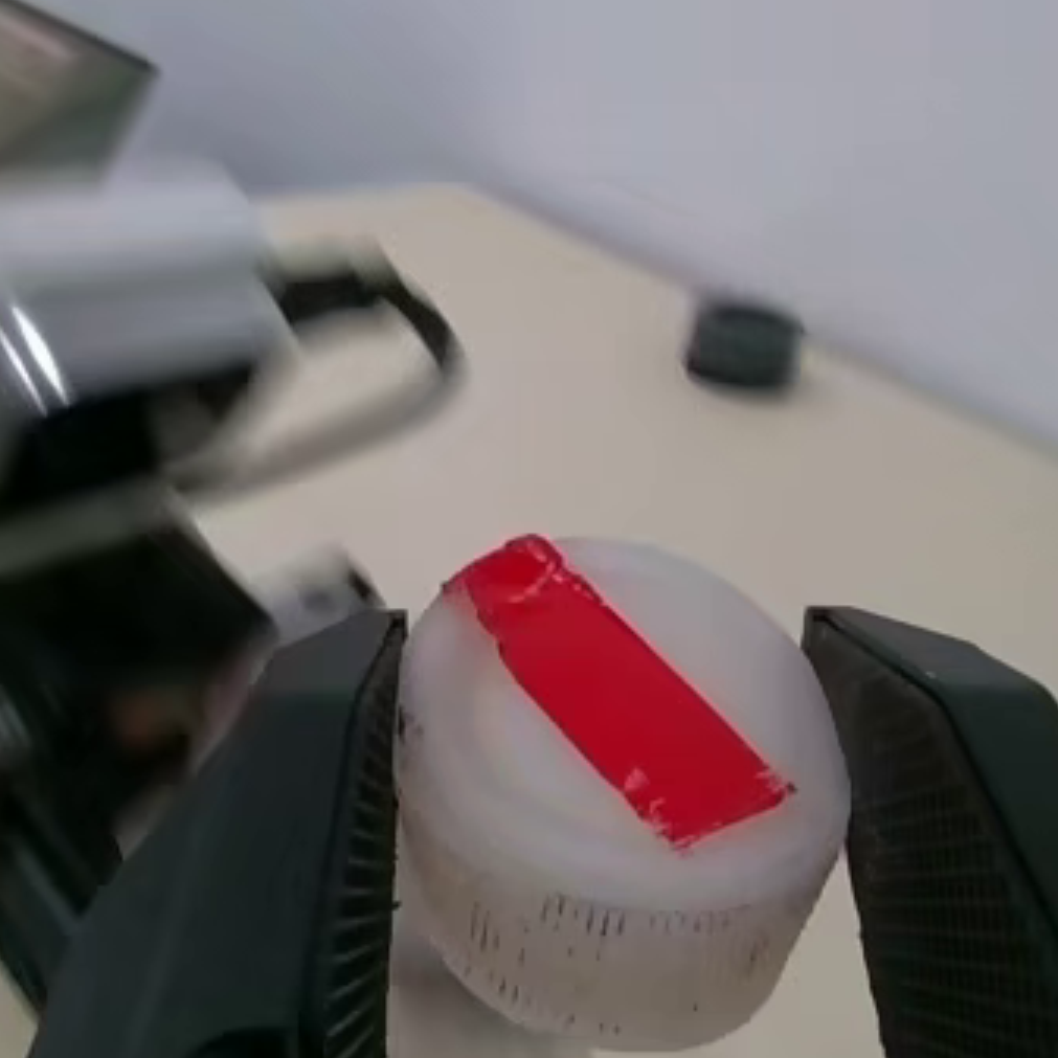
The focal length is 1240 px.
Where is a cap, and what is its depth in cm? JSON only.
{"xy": [613, 786], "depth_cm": 8.4}
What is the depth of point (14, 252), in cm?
15.0
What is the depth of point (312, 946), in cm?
6.1
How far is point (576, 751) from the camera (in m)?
0.085
